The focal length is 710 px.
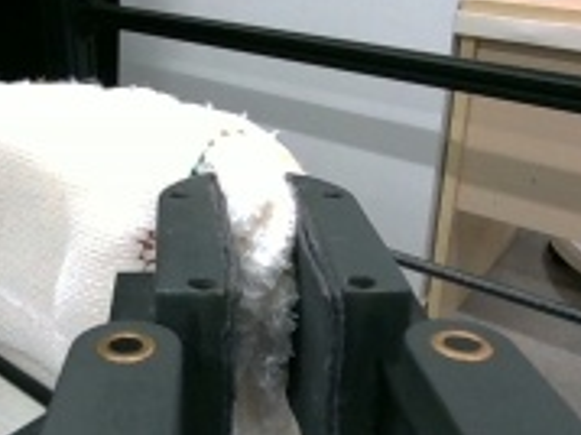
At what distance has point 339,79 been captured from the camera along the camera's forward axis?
146.3 cm

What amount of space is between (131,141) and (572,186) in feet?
4.336

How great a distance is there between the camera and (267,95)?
1.572 meters

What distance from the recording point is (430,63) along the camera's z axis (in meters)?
1.009

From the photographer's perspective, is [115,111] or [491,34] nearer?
[115,111]

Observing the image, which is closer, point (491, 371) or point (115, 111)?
point (491, 371)

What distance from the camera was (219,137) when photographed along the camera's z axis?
11.7 centimetres

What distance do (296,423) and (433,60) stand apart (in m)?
0.968

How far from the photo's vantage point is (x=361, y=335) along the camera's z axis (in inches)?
3.13

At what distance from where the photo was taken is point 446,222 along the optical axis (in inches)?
58.74

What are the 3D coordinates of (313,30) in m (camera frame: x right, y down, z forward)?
(0.042, -0.375, 1.424)

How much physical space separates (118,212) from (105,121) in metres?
0.028

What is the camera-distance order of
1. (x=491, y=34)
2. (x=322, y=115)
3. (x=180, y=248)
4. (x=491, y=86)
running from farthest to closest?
(x=322, y=115), (x=491, y=34), (x=491, y=86), (x=180, y=248)

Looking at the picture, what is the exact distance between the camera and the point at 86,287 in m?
0.127

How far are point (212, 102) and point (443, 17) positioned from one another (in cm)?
59.5

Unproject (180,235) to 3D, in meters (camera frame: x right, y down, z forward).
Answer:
(-0.014, 0.002, 0.086)

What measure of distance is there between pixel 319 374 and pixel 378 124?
1.397 meters

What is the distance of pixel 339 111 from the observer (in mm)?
1493

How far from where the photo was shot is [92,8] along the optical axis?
4.457 feet

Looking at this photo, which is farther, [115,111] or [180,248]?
[115,111]

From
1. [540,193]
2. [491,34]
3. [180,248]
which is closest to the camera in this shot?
[180,248]

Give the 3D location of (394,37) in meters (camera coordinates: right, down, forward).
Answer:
(0.189, -0.337, 1.343)

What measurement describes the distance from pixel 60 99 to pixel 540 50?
1.205 meters
